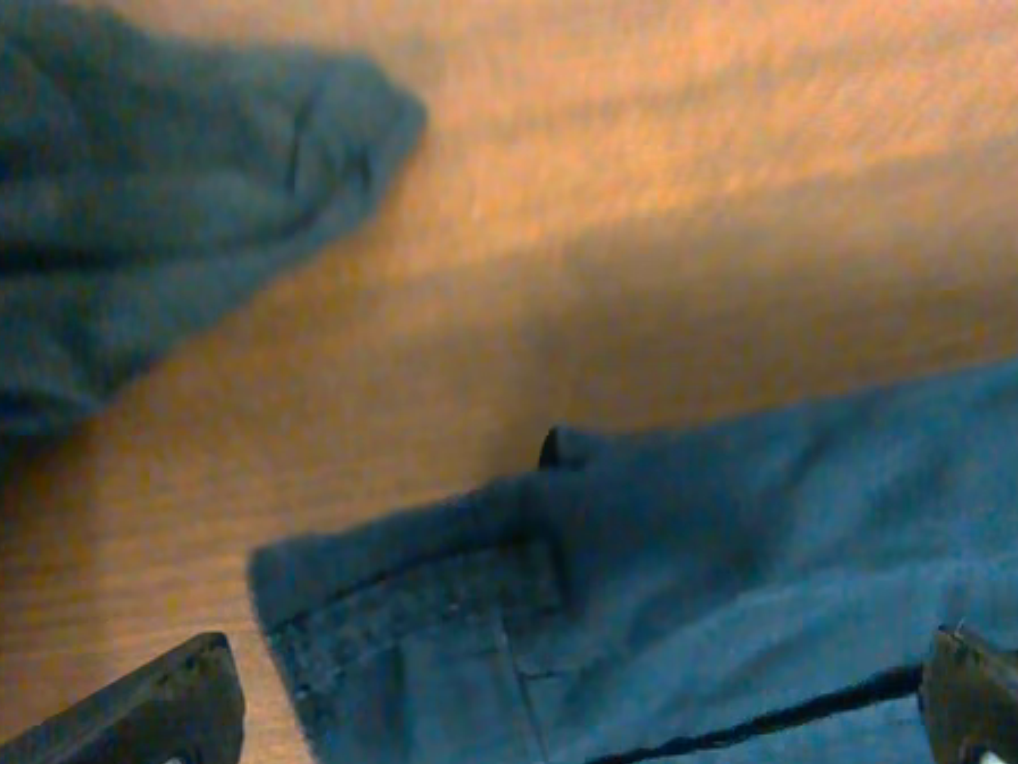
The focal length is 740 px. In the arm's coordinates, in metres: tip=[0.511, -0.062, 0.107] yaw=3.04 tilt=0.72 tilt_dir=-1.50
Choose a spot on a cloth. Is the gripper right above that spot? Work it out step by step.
Cloth: pixel (617, 635)
Going straight down, the gripper lands at: (643, 634)
Offset right in the picture ≈ -0.007 m
Offset up in the picture ≈ 0.000 m
Picture right, in the arm's axes = (cos(yaw), sin(yaw)) = (cos(3.04), sin(3.04)) = (-0.995, 0.101)
Picture up, in the arm's axes = (-sin(yaw), cos(yaw)) = (-0.101, -0.995)
Move = offset right · picture right + offset up · picture up = -0.007 · (-0.995, 0.101) + 0.000 · (-0.101, -0.995) = (0.007, -0.001) m
Goal = tip + move = (0.511, -0.062) + (0.007, -0.001) = (0.518, -0.063) m
Distance to move = √(0.007² + (-0.001)²) = 0.007 m
Lined up (within 0.02 m)? 0.007 < 0.02, so yes
